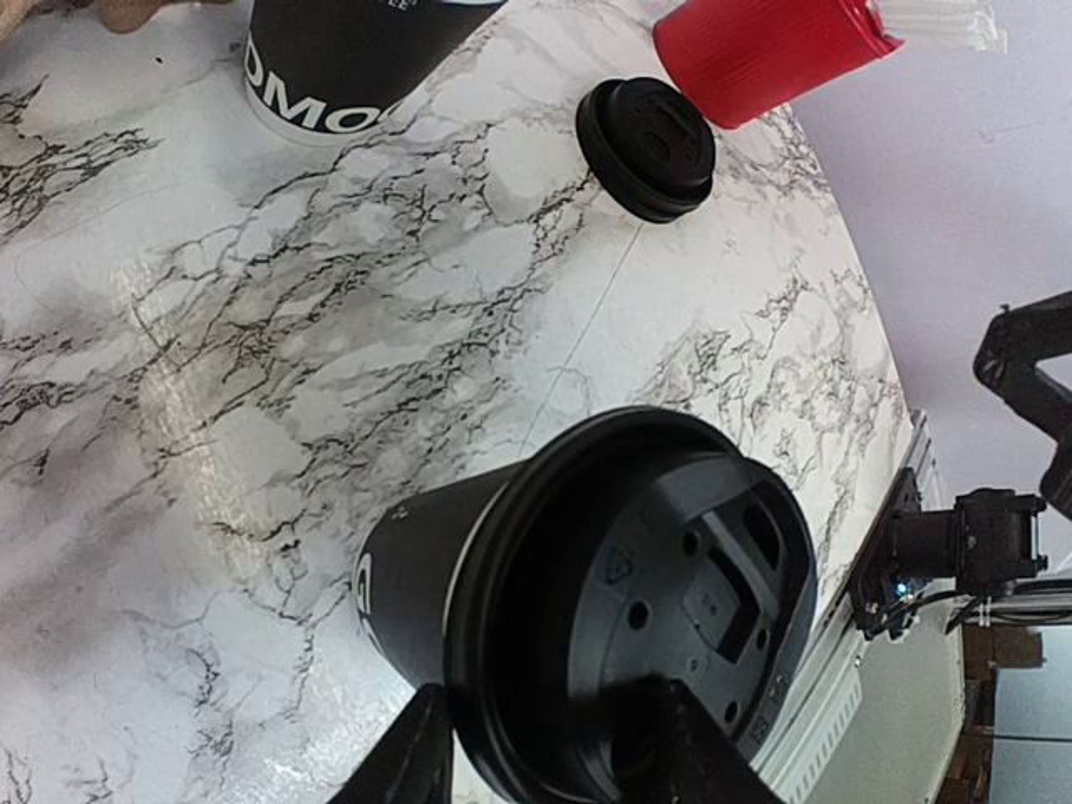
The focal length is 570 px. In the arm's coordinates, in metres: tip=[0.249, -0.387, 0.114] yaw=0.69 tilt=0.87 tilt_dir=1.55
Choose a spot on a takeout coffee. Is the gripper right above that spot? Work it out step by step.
Takeout coffee: pixel (587, 620)
Spot straight below the gripper: (551, 707)
Offset right in the picture ≈ -0.006 m (measured in the arm's xy plane; from this camera angle, the point appears right of the landing spot)
Offset up in the picture ≈ 0.019 m
Picture right, in the arm's axes = (cos(yaw), sin(yaw)) = (cos(0.69), sin(0.69)) = (0.771, 0.637)
Picture up, in the arm's axes = (-sin(yaw), cos(yaw)) = (-0.637, 0.771)
Move = offset right × picture right + offset up × picture up = -0.006 × (0.771, 0.637) + 0.019 × (-0.637, 0.771) = (-0.017, 0.011) m
Target = tip + move = (0.249, -0.387) + (-0.017, 0.011) = (0.232, -0.376) m
Length of the move = √((-0.017)² + 0.011²) = 0.02025 m
Lined up (within 0.02 m)? 0.02025 ≥ 0.02, so no
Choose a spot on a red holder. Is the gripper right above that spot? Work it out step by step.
Red holder: pixel (771, 51)
Spot straight below the gripper: (551, 707)
Offset right in the picture ≈ 0.209 m
Offset up in the picture ≈ 0.320 m
Picture right, in the arm's axes = (cos(yaw), sin(yaw)) = (cos(0.69), sin(0.69)) = (0.771, 0.637)
Picture up, in the arm's axes = (-sin(yaw), cos(yaw)) = (-0.637, 0.771)
Move = offset right × picture right + offset up × picture up = 0.209 × (0.771, 0.637) + 0.320 × (-0.637, 0.771) = (-0.043, 0.380) m
Target = tip + move = (0.249, -0.387) + (-0.043, 0.380) = (0.206, -0.007) m
Length of the move = √((-0.043)² + 0.380²) = 0.382 m
Lined up (within 0.02 m)? 0.382 ≥ 0.02, so no
